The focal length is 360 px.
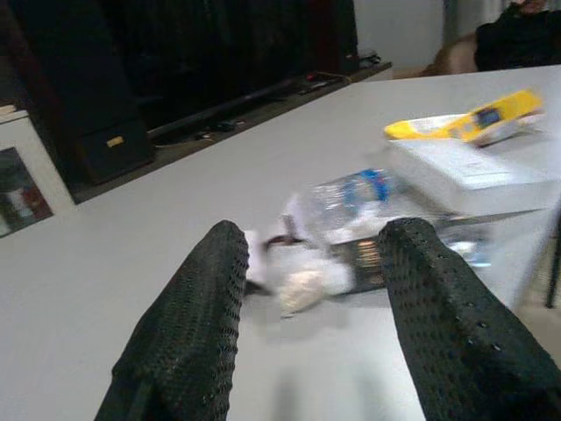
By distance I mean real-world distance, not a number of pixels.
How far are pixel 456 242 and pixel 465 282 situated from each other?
9.68 inches

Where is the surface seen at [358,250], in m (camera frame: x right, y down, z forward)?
(0.057, 0.030, 0.275)

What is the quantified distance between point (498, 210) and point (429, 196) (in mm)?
62

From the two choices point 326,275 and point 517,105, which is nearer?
point 326,275

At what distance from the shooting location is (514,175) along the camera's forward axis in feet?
1.09

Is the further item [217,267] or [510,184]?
[510,184]

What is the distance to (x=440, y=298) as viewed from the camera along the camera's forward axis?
0.07 metres

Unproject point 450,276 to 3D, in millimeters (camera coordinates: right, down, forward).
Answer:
(32, 13, 69)

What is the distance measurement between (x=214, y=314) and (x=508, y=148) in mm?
525

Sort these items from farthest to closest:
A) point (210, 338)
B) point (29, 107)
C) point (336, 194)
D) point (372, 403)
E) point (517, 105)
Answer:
point (29, 107) → point (517, 105) → point (336, 194) → point (372, 403) → point (210, 338)

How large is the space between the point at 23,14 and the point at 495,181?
105.6cm

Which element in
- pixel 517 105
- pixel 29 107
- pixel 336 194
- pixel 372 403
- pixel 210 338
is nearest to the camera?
pixel 210 338

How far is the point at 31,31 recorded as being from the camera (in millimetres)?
854

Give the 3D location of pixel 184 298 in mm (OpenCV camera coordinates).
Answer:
(-19, 16, 66)

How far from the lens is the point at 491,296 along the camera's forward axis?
0.07 meters

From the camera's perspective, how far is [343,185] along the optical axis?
361 mm

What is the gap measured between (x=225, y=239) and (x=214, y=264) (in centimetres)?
1.3

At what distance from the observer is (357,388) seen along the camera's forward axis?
8.62 inches

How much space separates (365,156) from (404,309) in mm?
495

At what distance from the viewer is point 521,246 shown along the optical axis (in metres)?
0.30

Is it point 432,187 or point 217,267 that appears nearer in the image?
point 217,267

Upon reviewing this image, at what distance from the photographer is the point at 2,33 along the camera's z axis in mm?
878

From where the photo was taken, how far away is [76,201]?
97.2cm
